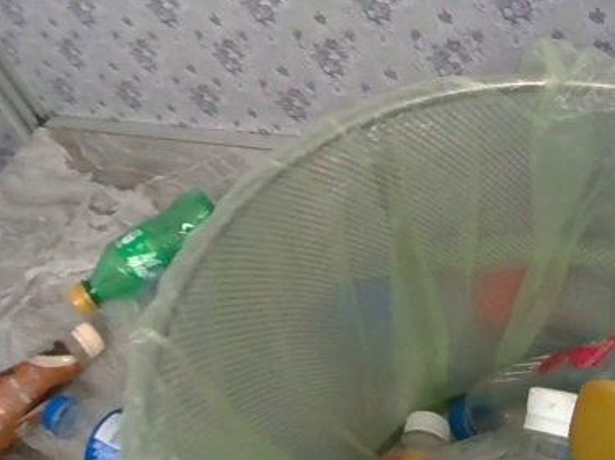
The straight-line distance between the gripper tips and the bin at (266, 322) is 8.2 inches.
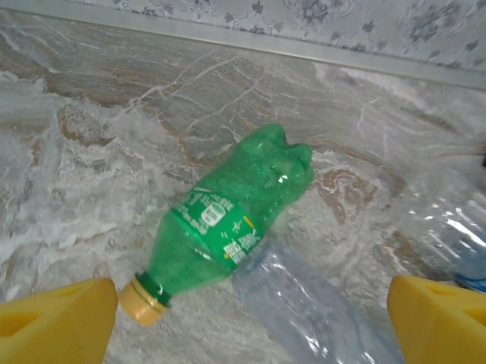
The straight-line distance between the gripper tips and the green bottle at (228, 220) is 3.6 inches.
